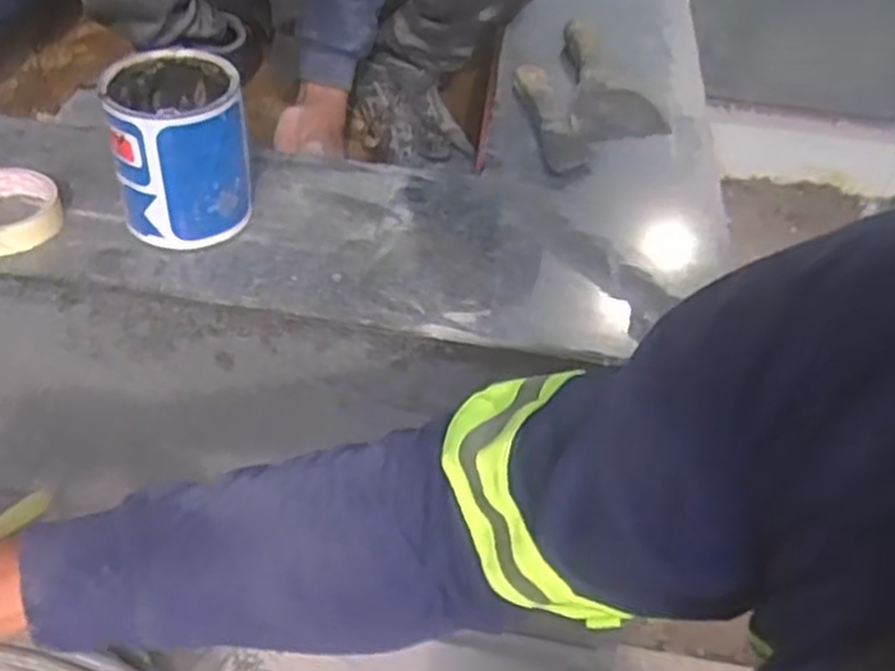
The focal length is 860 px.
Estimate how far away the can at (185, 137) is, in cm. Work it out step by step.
Endpoints: (175, 47), (175, 250)
Physical span ≈ 15.9 cm
Span in the image = 250 - 47 = 203 px
Depth = focal length × physical span / span in the image = 860 × 15.9 / 203 = 67.4 cm
